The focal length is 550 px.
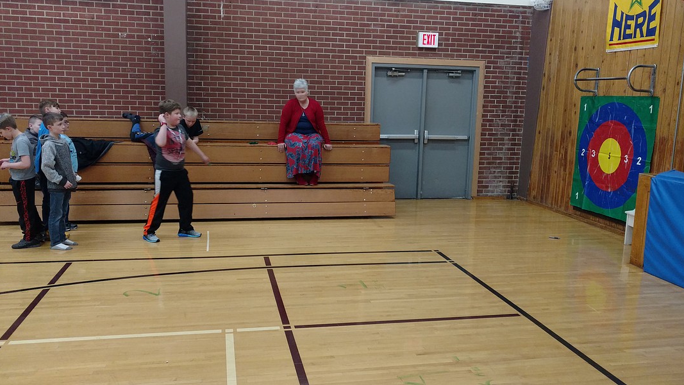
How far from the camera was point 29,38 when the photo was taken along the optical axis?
724 cm

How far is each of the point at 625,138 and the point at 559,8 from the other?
7.87ft

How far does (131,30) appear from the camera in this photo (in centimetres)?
744

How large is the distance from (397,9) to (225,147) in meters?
3.35

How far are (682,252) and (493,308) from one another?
184 cm

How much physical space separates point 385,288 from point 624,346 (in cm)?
171

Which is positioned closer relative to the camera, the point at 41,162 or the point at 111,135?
the point at 41,162

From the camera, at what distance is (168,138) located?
5.28 m

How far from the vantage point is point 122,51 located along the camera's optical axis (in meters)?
7.46

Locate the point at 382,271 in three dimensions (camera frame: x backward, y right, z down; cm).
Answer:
(-480, 35, 69)

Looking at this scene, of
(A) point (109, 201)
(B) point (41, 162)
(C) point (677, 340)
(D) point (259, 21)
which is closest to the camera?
(C) point (677, 340)

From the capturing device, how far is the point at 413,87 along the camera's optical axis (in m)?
8.39

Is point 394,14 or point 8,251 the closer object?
point 8,251

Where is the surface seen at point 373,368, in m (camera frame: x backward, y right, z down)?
(-3.01, 0.17, 0.97)

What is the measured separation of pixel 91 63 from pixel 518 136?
6411 millimetres

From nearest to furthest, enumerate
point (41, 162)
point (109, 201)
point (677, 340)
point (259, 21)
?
point (677, 340) → point (41, 162) → point (109, 201) → point (259, 21)

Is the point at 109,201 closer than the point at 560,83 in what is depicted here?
Yes

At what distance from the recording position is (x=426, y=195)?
8.74 meters

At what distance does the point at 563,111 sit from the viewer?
7.66m

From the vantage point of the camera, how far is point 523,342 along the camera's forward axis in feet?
11.1

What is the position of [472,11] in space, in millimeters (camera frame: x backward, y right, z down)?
(-8231, 1946, -2708)

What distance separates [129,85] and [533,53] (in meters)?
5.95

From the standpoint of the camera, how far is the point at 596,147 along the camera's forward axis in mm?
6905
